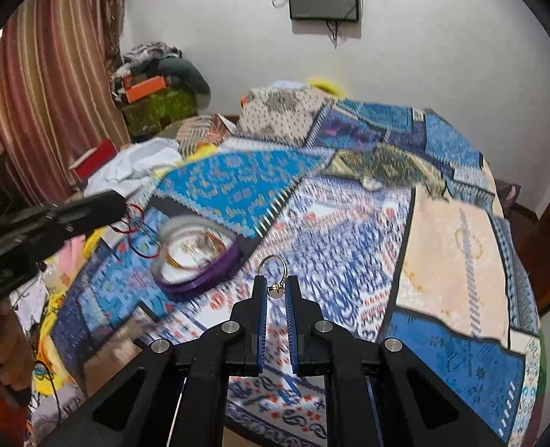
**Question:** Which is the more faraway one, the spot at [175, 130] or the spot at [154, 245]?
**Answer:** the spot at [175, 130]

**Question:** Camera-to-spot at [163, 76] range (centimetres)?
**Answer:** about 116.3 cm

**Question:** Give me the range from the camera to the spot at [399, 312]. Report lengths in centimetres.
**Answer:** about 15.1 cm

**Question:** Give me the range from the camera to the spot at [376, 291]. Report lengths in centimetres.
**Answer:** about 17.1 cm

